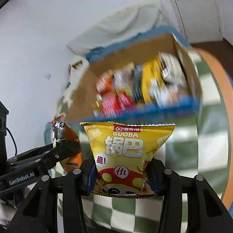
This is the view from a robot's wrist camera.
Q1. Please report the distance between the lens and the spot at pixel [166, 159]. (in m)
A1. 0.233

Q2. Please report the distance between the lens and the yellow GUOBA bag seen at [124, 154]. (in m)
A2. 0.084

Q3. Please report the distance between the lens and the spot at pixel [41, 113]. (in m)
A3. 1.023

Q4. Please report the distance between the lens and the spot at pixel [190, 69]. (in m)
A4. 0.191

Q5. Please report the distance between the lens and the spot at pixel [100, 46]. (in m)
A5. 1.543

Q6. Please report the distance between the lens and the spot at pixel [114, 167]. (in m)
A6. 0.083

